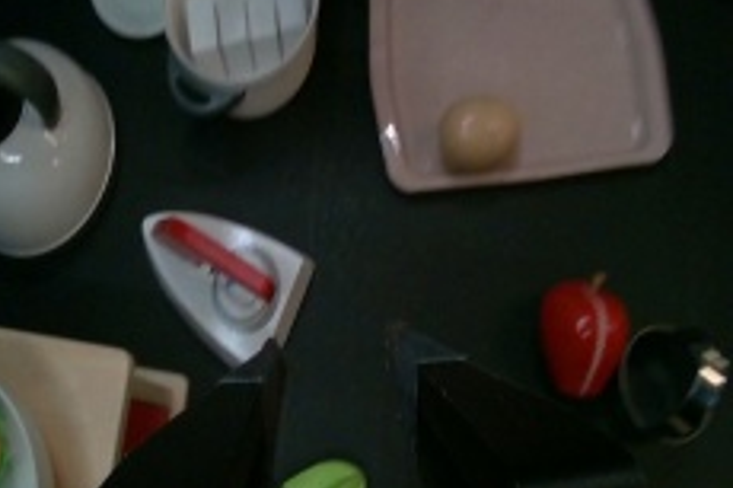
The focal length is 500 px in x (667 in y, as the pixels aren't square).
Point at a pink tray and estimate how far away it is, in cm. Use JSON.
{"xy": [524, 52], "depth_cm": 40.6}
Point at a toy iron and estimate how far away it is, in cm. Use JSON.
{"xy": [231, 275], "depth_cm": 32.4}
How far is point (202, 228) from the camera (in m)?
0.344
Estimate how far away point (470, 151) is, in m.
0.360
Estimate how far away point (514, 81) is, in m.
0.400
